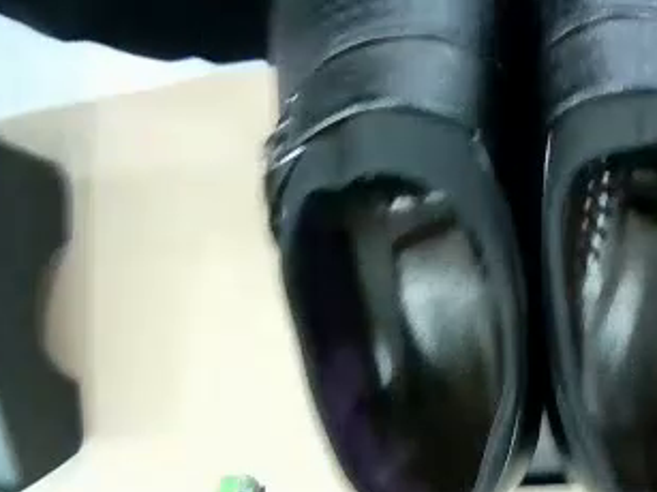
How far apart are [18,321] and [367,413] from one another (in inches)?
9.67

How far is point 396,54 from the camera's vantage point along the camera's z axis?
0.19 m

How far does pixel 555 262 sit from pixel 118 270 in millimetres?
303

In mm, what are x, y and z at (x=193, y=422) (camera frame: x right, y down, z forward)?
(-74, 93, 403)

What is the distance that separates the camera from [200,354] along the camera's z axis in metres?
0.40

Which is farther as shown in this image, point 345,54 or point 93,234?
point 93,234

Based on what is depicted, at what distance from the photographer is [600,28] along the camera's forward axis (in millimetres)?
174

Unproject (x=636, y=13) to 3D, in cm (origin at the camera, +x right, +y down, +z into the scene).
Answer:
(7.3, -5.8, 17.2)

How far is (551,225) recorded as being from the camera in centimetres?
17.5

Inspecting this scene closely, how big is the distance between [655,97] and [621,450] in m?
0.09

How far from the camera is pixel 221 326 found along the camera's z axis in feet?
1.32

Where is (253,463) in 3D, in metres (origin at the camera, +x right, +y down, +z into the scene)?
(-0.041, 0.111, 0.390)

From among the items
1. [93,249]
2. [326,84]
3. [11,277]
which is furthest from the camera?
[93,249]

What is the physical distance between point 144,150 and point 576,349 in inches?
12.14

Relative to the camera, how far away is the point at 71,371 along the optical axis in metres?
0.43

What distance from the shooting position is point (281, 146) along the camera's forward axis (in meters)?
0.20

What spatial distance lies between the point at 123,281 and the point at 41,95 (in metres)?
1.25

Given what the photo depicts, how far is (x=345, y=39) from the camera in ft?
0.64

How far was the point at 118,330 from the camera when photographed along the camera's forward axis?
16.70 inches

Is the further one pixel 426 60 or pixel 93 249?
pixel 93 249

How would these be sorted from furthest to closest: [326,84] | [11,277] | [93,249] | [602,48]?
[93,249] > [11,277] > [326,84] > [602,48]

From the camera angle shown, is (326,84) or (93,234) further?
(93,234)

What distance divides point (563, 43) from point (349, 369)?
0.11m
